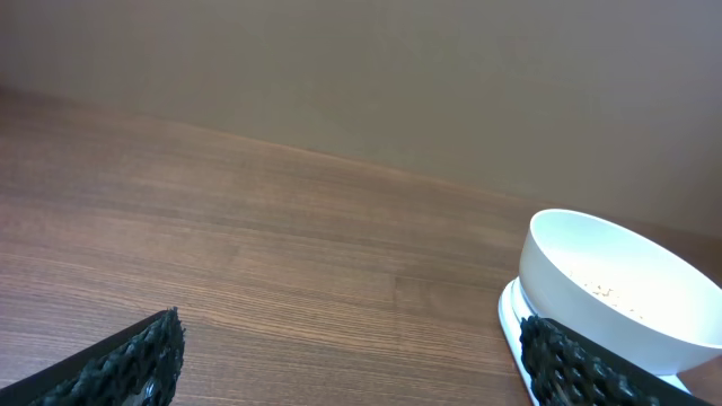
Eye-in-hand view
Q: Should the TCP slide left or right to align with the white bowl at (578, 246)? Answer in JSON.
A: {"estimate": "right"}
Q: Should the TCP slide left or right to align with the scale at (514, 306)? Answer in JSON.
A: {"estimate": "right"}
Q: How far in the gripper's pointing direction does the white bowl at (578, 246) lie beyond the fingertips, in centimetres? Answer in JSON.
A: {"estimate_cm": 25.6}
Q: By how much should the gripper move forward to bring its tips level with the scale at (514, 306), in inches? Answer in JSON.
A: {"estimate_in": 7.5}
